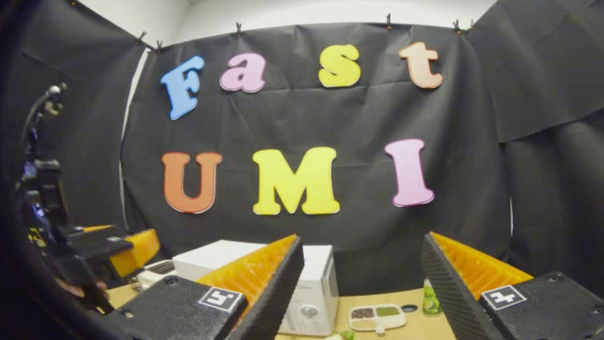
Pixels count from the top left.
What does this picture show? A gripper with orange and black fingers faces a table holding a white appliance and a divided tray, in front of a black curtain with colourful letters.
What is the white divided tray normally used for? Keeping small foods separate
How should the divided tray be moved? Keep it level to avoid spills
Report the depth value at the point at (239, 72). approx. 104.1 cm
Between the microwave oven at pixel (314, 289) and the point at (468, 299), what's the distance? approx. 49.5 cm
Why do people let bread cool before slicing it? Cooling lets the crumb set, so the bread slices cleanly instead of turning gummy.
Give me the depth of the white divided tray at pixel (377, 317). approx. 58.0 cm
